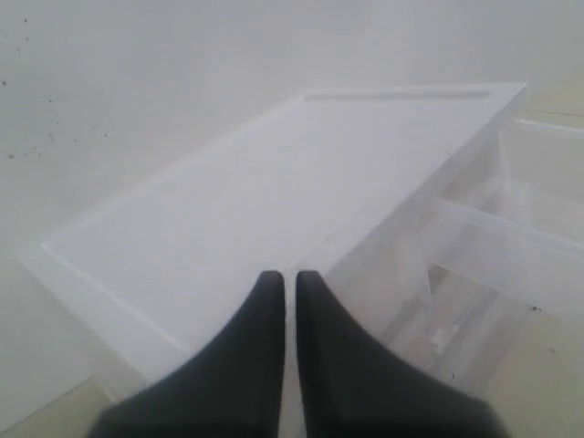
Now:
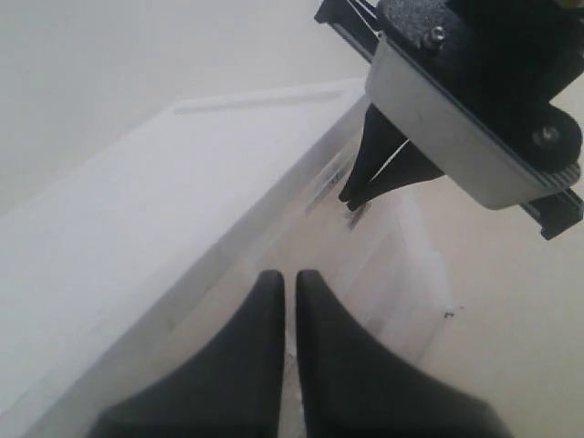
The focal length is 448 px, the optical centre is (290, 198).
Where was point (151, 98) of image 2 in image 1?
[276, 91]
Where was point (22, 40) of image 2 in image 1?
[181, 25]
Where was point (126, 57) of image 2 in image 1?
[263, 51]
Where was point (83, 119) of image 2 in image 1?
[216, 103]
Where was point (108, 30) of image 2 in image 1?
[252, 25]
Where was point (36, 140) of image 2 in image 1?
[176, 115]
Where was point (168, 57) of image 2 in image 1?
[299, 56]
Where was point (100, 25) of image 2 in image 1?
[247, 19]
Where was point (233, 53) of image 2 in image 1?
[357, 59]
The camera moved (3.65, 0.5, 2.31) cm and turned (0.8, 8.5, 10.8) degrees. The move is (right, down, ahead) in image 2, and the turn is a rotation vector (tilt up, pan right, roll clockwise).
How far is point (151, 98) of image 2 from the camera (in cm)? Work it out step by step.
Same point in image 1: (276, 91)
Lens distortion: small
With the camera's turn undone = (276, 91) rotated by (-0.8, -8.5, -10.8) degrees = (189, 106)
Parallax in x = 189 - 151 = 38 px
Pixels from centre = 189 - 290 = -101 px
Depth = (focal length * move right - pixels from centre * move ahead) / parallax = (448 * 3.65 - (-101) * 2.31) / 38 = (1635.2 - (-233.31)) / 38 = 1868.51 / 38 = 49.2 cm
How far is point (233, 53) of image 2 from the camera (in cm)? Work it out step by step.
Same point in image 1: (357, 59)
Lens distortion: small
With the camera's turn undone = (357, 59) rotated by (-0.8, -8.5, -10.8) degrees = (264, 63)
Parallax in x = 264 - 233 = 31 px
Pixels from centre = 264 - 290 = -26 px
Depth = (focal length * move right - pixels from centre * move ahead) / parallax = (448 * 3.65 - (-26) * 2.31) / 31 = (1635.2 - (-60.06)) / 31 = 1695.26 / 31 = 54.7 cm
